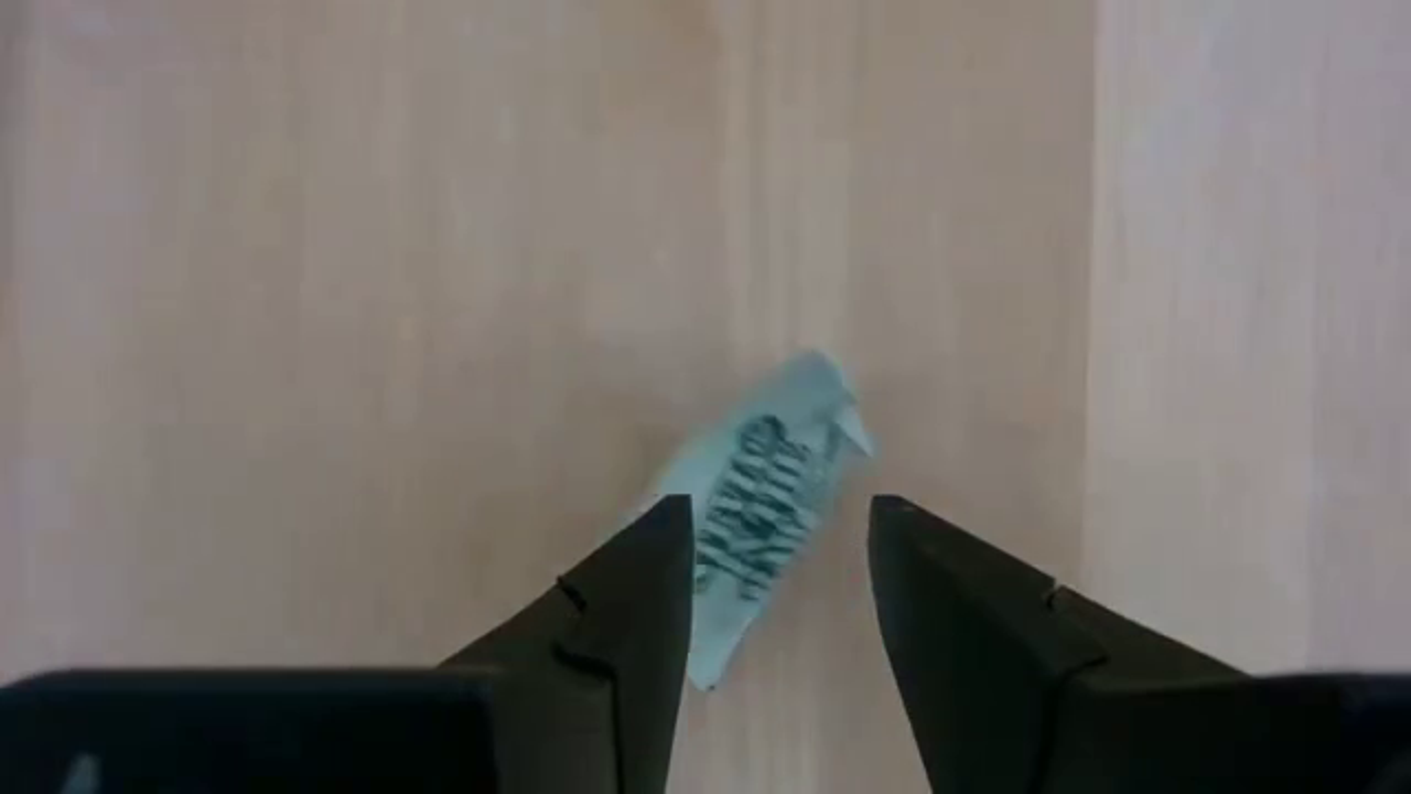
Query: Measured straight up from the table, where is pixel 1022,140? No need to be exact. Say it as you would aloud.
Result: zero millimetres
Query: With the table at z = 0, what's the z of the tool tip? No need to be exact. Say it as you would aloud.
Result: sixteen millimetres
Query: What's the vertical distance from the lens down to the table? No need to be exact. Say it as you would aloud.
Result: one hundred twenty-three millimetres
